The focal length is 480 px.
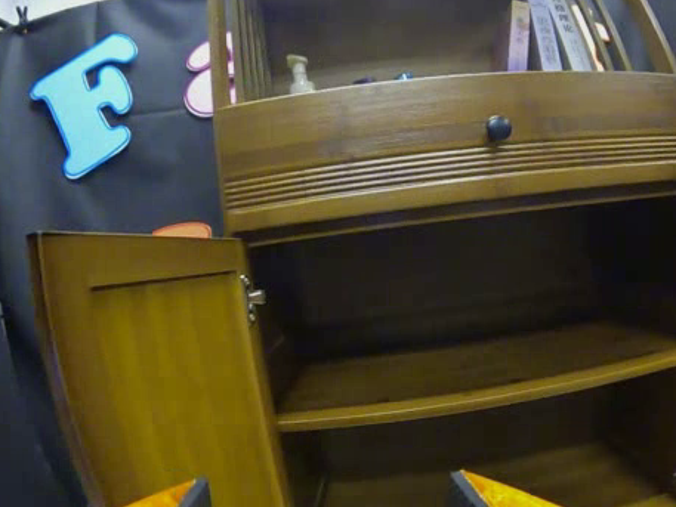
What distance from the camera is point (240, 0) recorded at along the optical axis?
590 millimetres

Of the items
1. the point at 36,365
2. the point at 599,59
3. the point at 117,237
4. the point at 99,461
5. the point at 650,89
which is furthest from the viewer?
the point at 36,365

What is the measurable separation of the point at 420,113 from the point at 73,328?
36.4 centimetres

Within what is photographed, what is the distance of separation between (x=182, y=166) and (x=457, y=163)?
589 mm

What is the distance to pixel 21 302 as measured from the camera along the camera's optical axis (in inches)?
29.92

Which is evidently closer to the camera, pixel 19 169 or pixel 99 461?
pixel 99 461

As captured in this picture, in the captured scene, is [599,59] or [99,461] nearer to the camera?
[99,461]

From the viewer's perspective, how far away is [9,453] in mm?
613

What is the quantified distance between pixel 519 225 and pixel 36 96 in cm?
98.9

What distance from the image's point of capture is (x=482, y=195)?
1.361 feet

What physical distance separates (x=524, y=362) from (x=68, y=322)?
0.488m

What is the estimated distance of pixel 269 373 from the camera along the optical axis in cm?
46.3

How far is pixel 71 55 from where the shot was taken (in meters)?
0.820

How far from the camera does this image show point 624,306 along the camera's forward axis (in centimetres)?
63.6

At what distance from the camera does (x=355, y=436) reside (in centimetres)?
74.6

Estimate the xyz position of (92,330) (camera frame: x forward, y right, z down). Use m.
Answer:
(0.209, -0.122, 0.042)

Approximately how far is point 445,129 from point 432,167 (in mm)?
46

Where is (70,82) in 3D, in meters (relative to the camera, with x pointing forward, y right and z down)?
(0.814, -0.556, -0.414)

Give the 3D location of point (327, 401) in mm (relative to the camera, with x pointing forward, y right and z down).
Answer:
(484, -11, 180)

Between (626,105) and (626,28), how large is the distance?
2.117ft

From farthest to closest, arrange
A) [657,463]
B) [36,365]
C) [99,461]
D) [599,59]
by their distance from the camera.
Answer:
[36,365]
[599,59]
[657,463]
[99,461]

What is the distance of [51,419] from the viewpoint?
76.9cm

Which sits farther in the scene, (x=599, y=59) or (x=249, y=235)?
(x=599, y=59)
